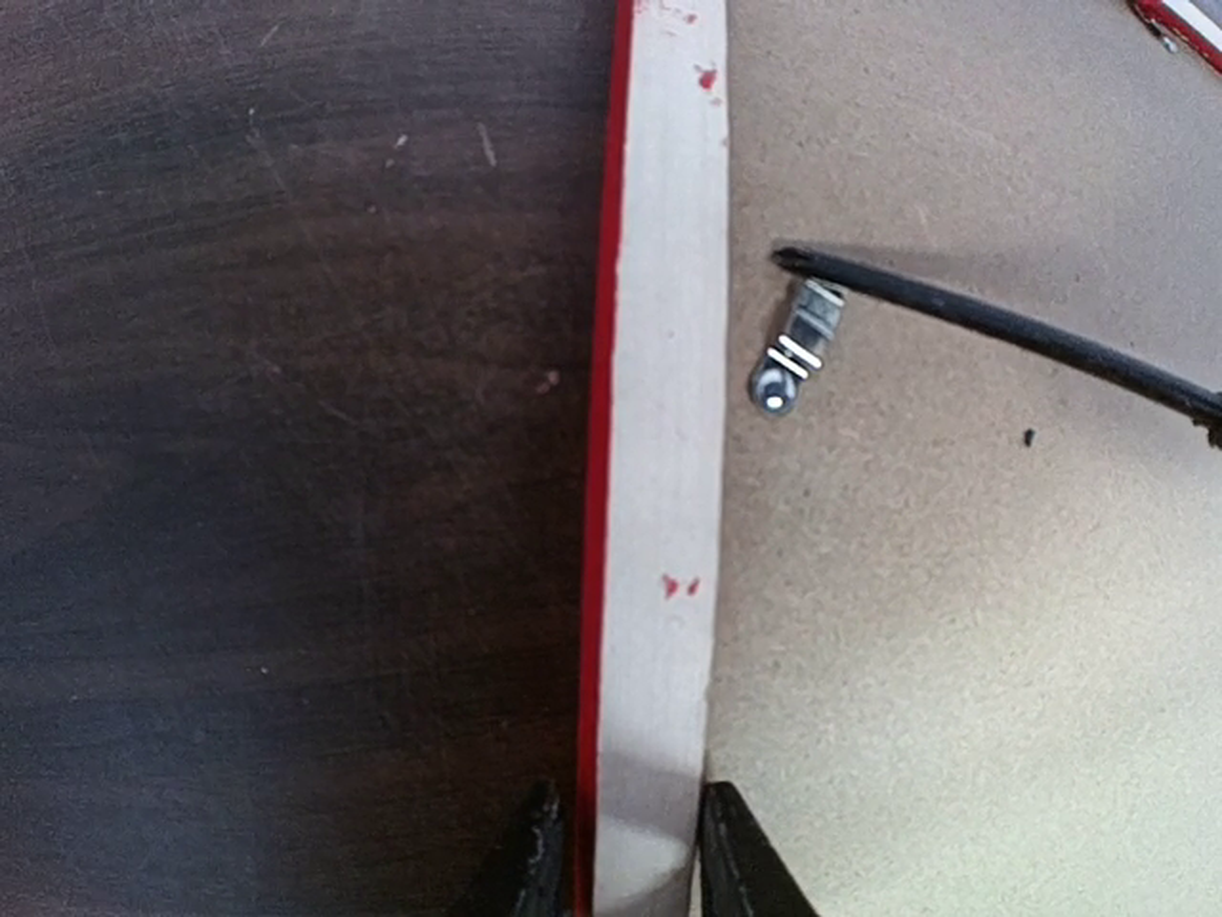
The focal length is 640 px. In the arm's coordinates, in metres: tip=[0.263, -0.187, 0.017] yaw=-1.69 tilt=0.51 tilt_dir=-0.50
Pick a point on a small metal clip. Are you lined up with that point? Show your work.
Small metal clip: at (787, 363)
Spot straight below the gripper: (633, 811)
Gap right in the picture ≈ 0.023 m
Gap up in the picture ≈ 0.070 m
Picture right, in the arm's axes = (cos(yaw), sin(yaw)) = (cos(-1.69), sin(-1.69)) = (-0.119, -0.993)
Picture up, in the arm's axes = (-sin(yaw), cos(yaw)) = (0.993, -0.119)
Move = gap right × picture right + gap up × picture up = 0.023 × (-0.119, -0.993) + 0.070 × (0.993, -0.119) = (0.067, -0.031) m
Target = tip + move = (0.263, -0.187) + (0.067, -0.031) = (0.330, -0.218) m
Length of the move = √(0.067² + (-0.031)²) = 0.074 m
Lined up (within 0.02 m)? 0.074 ≥ 0.02, so no
